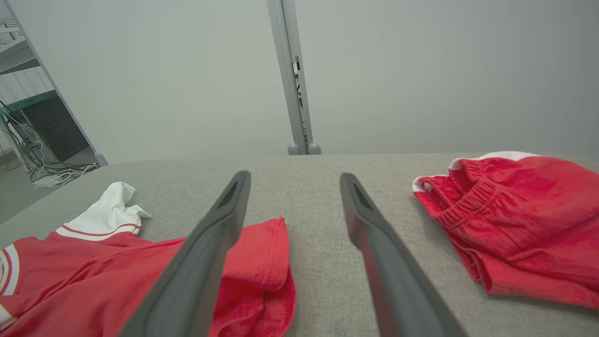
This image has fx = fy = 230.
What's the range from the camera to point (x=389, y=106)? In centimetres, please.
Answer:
about 61.5 centimetres
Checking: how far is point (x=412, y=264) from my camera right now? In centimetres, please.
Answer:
about 6.4 centimetres
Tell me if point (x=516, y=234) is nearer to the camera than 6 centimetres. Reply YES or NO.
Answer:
NO
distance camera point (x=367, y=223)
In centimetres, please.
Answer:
about 7.8 centimetres
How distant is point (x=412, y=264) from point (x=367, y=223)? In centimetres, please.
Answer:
about 1.9 centimetres
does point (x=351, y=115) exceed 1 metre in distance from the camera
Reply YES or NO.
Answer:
NO
